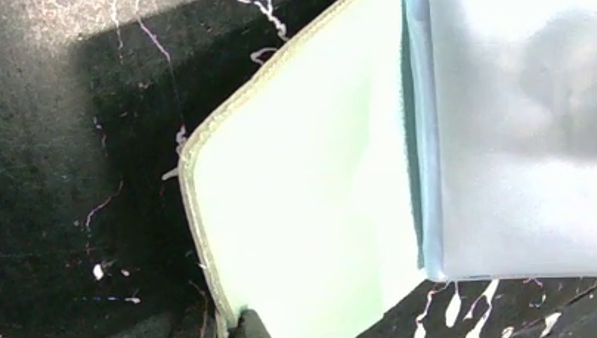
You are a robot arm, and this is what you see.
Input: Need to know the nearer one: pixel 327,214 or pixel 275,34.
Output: pixel 275,34
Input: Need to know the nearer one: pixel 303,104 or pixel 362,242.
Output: pixel 303,104
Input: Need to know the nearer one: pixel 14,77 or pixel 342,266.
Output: pixel 14,77
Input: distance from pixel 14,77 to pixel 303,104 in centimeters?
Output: 6.1 centimeters
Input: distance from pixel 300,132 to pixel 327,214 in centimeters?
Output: 2.6 centimeters
